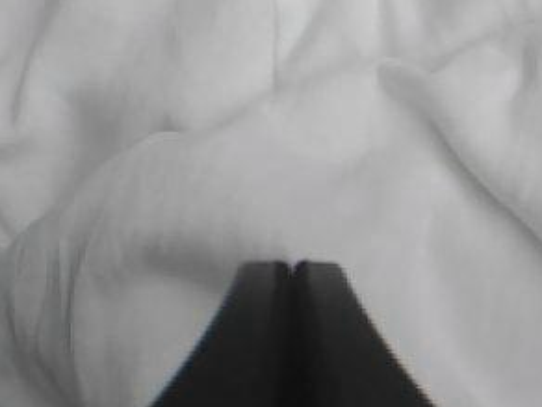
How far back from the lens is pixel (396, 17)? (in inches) Around 7.5 in.
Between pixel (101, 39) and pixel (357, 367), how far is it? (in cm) Just about 12.9 cm.
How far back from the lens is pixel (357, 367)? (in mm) Approximately 93 mm.
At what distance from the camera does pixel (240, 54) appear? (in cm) About 19.0 cm.
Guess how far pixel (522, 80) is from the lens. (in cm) That's 18.2 cm.
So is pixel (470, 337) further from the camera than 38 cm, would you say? nope
